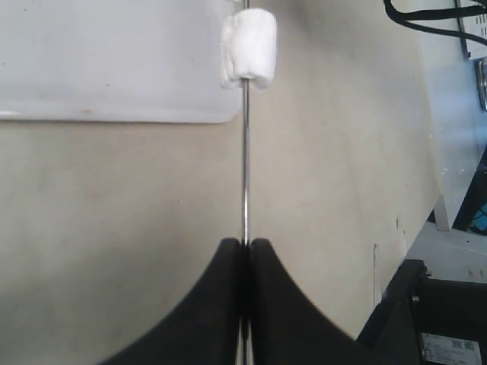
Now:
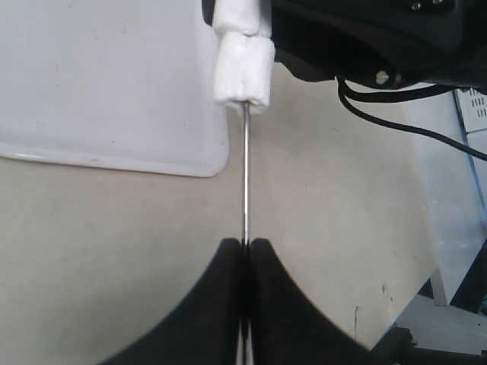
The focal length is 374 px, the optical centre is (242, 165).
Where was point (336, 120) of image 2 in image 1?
[350, 44]
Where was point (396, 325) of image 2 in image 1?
[407, 256]
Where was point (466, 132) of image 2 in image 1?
[468, 53]
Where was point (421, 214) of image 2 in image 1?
[428, 142]
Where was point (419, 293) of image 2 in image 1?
[426, 222]
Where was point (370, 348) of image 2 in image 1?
[386, 283]
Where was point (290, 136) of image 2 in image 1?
[305, 66]
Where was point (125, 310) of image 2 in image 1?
[145, 289]
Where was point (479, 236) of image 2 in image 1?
[475, 159]
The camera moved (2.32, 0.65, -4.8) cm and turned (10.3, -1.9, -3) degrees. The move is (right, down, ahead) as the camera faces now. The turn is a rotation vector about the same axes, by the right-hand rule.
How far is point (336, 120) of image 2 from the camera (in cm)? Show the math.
Same point in image 1: (350, 44)
Lens distortion: small
Without the rotation = (350, 44) rotated by (-10.3, 1.9, 3) degrees = (363, 120)
Parallax in x = 363 - 336 = 27 px
Pixels from centre = 363 - 242 = 121 px
Depth = (focal length * move right - pixels from centre * move ahead) / parallax = (374 * 2.32 - 121 * (-4.8)) / 27 = (867.68 - (-580.8)) / 27 = 1448.48 / 27 = 53.6 cm
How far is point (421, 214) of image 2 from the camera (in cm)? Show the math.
Same point in image 1: (428, 142)
Lens distortion: small
Without the rotation = (428, 142) rotated by (-10.3, 1.9, 3) degrees = (444, 220)
Parallax in x = 444 - 421 = 23 px
Pixels from centre = 444 - 242 = 202 px
Depth = (focal length * move right - pixels from centre * move ahead) / parallax = (374 * 2.32 - 202 * (-4.8)) / 23 = (867.68 - (-969.6)) / 23 = 1837.28 / 23 = 79.9 cm
